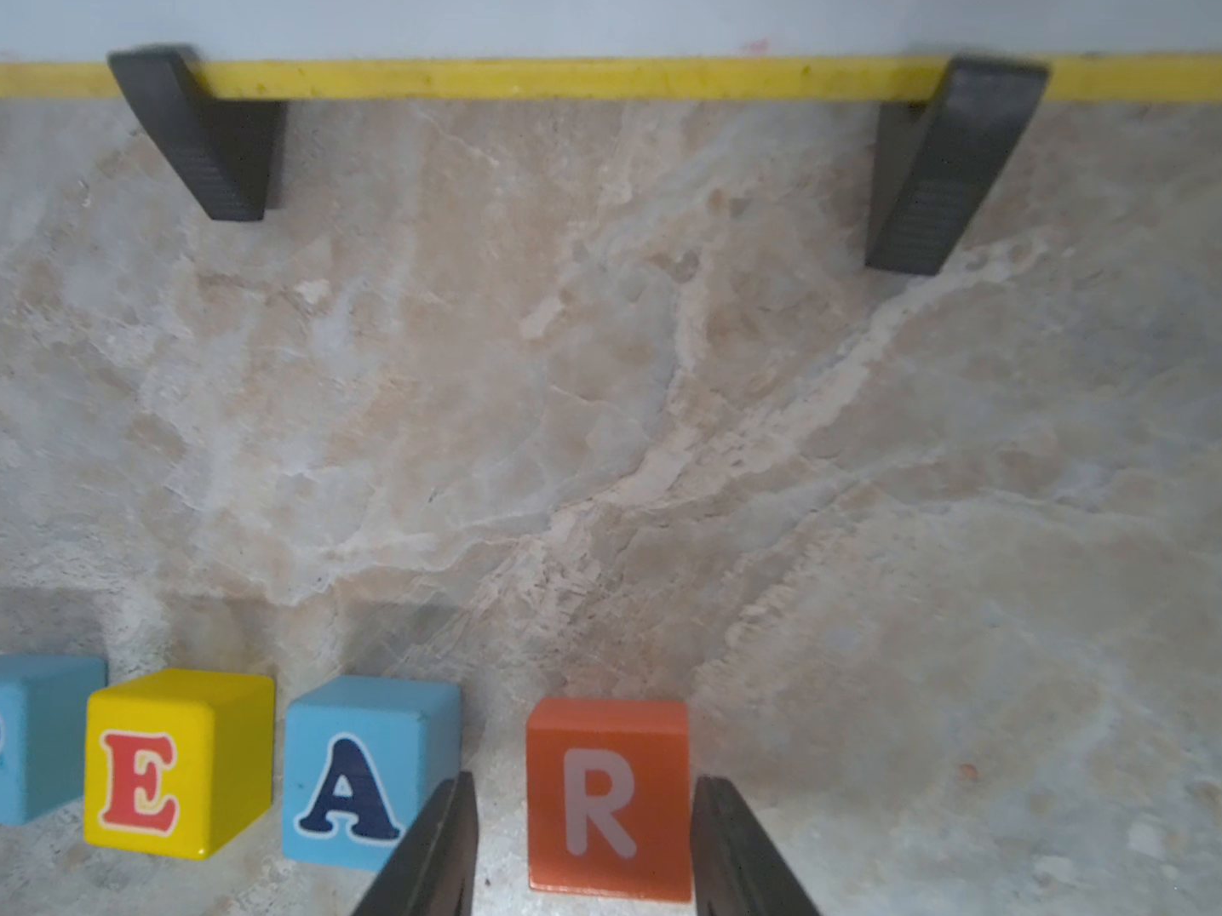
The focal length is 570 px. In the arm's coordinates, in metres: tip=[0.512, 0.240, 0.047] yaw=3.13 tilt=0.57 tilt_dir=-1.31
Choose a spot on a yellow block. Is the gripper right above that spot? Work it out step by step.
Yellow block: pixel (179, 729)
Going straight down, the gripper lands at: (598, 776)
Gap right in the image: about -0.085 m
Gap up in the image: about 0.003 m
Image right, in the arm's axes = (cos(yaw), sin(yaw)) = (cos(3.13), sin(3.13)) = (-1.000, 0.012)
Image up, in the arm's axes = (-sin(yaw), cos(yaw)) = (-0.012, -1.000)
Move = gap right * image right + gap up * image up = -0.085 * (-1.000, 0.012) + 0.003 * (-0.012, -1.000) = (0.085, -0.004) m
New position = tip + move = (0.512, 0.240) + (0.085, -0.004) = (0.597, 0.236) m
Distance to move = sqrt(0.085^2 + (-0.004)^2) = 0.085 m
Lined up (within 0.02 m)? 0.085 >= 0.02, so no
